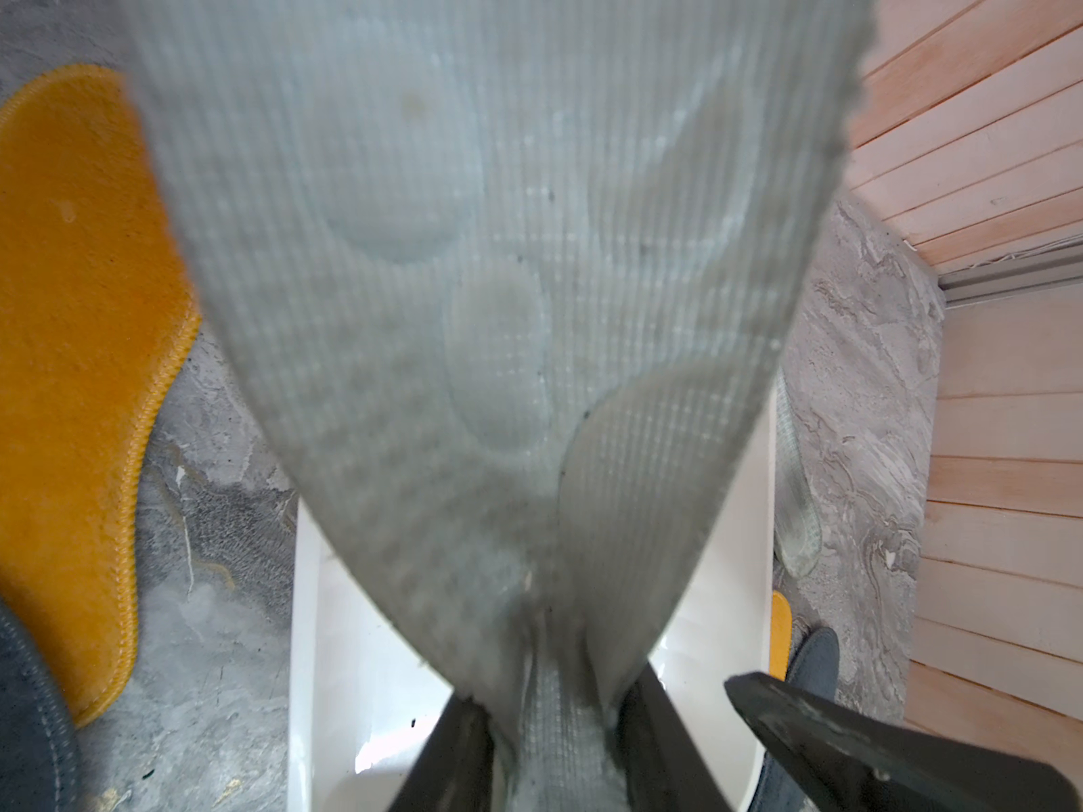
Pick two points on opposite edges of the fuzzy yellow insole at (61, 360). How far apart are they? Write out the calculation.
Physical size ≈ 21.6 cm
Edges: (61, 68), (61, 685)
Size in pixels = 685 − 68 = 617 px
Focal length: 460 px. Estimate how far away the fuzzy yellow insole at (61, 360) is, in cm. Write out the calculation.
Distance from the camera = focal length × physical size ÷ size in pixels = 460 × 21.6 ÷ 617 = 16.1 cm
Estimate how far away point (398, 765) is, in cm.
22.7
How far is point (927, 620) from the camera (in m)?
0.550
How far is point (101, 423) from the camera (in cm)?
17.2
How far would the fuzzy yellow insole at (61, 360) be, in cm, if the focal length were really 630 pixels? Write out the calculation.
Distance from the camera = focal length × physical size ÷ size in pixels = 630 × 21.6 ÷ 617 = 22.1 cm
